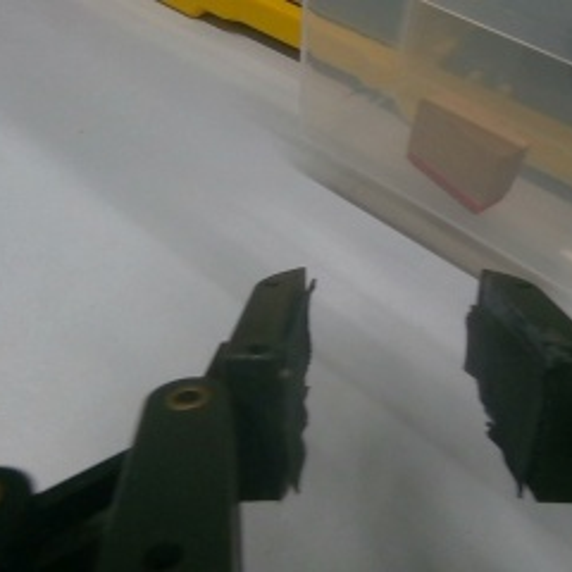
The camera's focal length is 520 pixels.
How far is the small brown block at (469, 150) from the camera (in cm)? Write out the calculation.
Actual span: about 3.4 cm
Edge pixels: (418, 110), (511, 184)
Span in the image = sqrt((511 - 418)^2 + (184 - 110)^2) = 119 px
Depth = focal length * actual span / span in the image = 520 * 3.4 / 119 = 14.9 cm
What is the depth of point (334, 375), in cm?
15.4
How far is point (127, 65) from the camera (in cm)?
25.0
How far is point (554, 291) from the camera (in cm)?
18.6
